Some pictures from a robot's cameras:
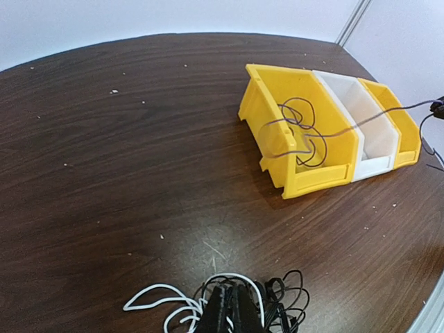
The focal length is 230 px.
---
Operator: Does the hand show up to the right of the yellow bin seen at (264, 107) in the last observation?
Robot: Nope
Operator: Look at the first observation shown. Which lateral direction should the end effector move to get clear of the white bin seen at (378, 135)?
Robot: Left
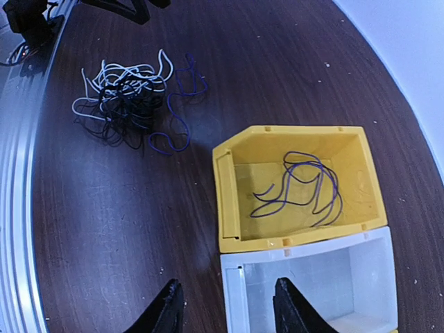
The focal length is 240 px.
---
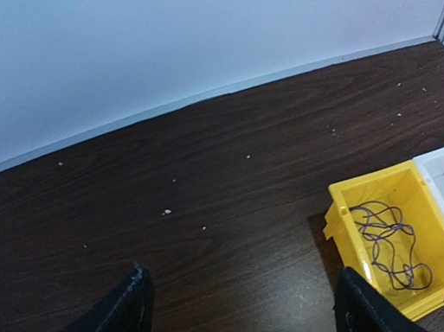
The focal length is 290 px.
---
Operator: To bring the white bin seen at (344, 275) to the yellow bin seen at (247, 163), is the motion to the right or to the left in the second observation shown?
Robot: Left
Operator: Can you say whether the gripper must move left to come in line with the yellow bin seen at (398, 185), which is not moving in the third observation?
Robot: Nope
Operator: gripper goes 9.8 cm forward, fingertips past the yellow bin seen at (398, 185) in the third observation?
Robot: Nope
